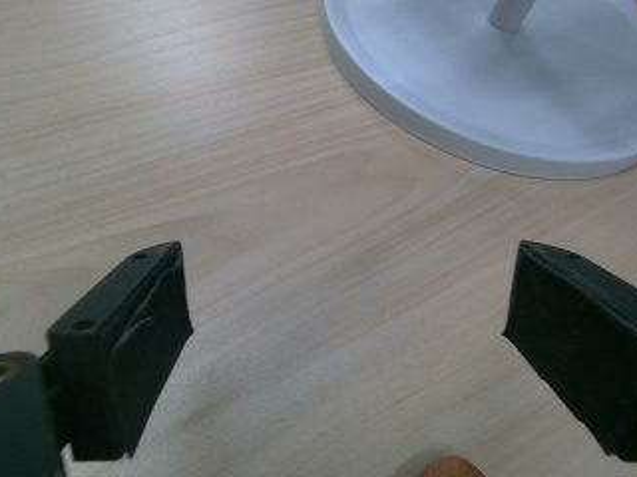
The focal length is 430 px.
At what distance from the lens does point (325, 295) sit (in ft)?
0.523

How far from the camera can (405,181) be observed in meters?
0.193

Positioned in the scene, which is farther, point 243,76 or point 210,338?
point 243,76

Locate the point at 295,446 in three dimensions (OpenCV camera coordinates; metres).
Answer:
(-0.007, 0.064, 0.133)

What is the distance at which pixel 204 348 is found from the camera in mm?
143

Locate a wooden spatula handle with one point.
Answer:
(440, 468)

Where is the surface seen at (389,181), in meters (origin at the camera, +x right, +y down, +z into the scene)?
(0.031, -0.025, 0.191)

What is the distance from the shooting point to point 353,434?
0.137 m

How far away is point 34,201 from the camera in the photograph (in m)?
0.160

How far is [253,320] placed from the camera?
150mm

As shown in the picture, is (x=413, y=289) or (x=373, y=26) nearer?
(x=413, y=289)

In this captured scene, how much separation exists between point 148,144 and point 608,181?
216 mm

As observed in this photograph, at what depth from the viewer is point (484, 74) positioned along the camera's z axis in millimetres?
224

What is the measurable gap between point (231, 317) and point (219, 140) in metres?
0.082

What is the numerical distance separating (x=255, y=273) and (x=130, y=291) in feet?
0.290

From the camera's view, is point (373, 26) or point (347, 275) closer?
point (347, 275)

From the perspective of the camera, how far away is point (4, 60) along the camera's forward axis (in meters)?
0.195

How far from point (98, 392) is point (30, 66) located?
0.196 meters
